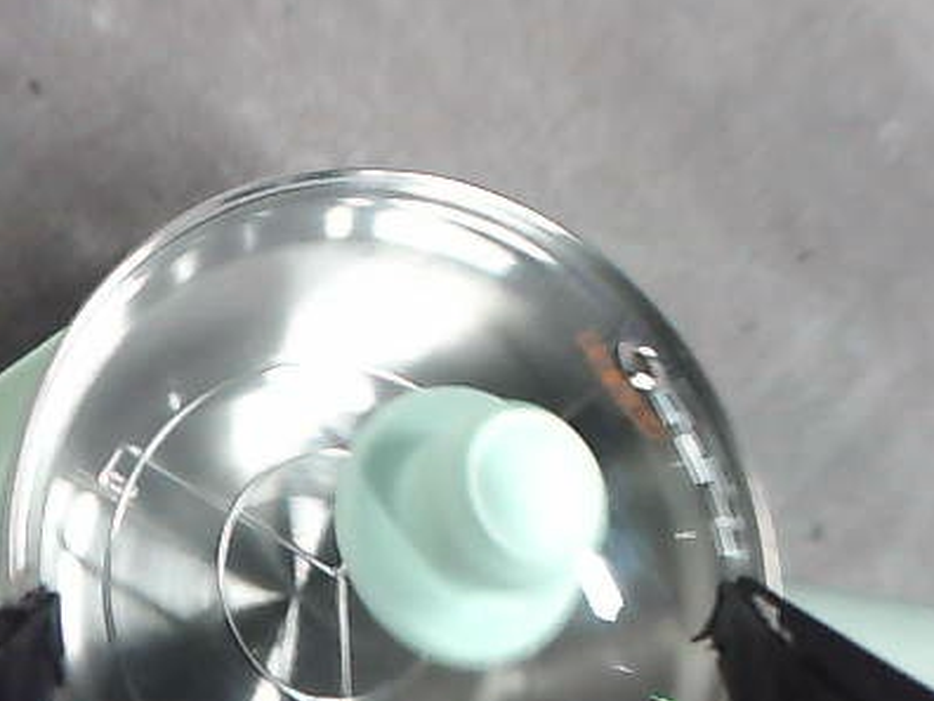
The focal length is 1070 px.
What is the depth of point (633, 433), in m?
0.241
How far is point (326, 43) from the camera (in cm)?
41.9
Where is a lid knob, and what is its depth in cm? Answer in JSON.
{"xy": [472, 494], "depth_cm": 16.8}
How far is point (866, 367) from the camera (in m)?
0.468
